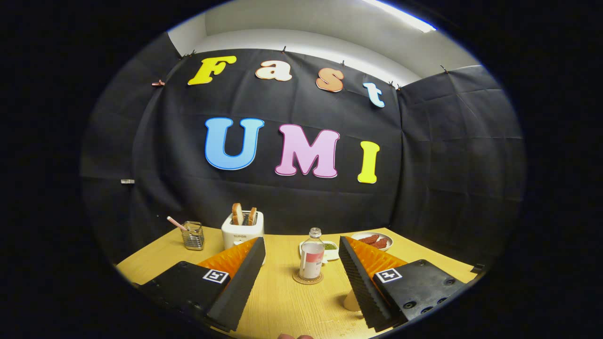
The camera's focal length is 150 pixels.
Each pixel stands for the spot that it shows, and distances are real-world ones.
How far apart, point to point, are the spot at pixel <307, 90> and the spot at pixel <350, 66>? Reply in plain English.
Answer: Roughly 60.7 centimetres.
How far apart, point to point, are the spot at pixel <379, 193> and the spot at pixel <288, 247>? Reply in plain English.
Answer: Roughly 73.5 centimetres.
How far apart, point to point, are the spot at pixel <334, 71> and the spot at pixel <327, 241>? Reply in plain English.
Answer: Roughly 122.0 centimetres.
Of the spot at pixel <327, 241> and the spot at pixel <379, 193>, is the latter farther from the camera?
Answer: Yes
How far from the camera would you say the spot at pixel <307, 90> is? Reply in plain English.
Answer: Estimated at 79.2 centimetres.
